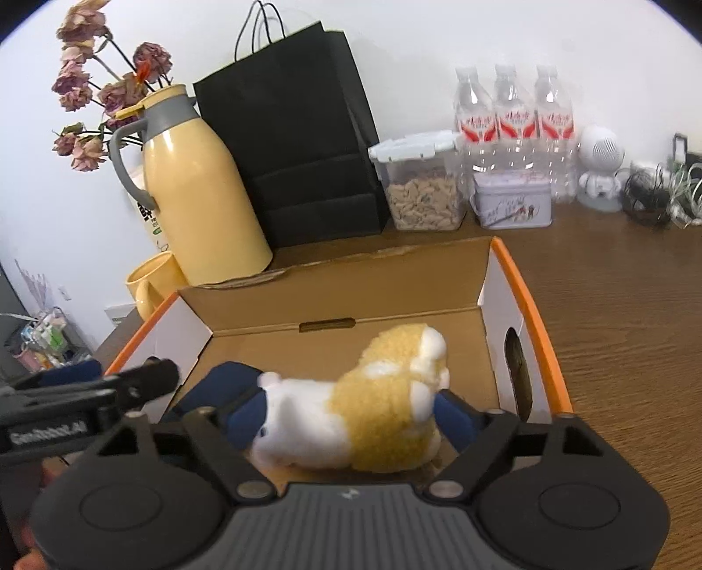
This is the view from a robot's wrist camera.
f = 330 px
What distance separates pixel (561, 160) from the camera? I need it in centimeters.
roughly 37.6 centimeters

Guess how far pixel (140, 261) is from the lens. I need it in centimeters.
roughly 83.3 centimeters

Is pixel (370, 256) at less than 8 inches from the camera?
no

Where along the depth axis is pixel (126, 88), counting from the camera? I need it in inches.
roughly 12.2 inches

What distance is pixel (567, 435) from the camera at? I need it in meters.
roughly 0.075 meters

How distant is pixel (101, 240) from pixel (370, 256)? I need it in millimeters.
roughly 1029 millimeters

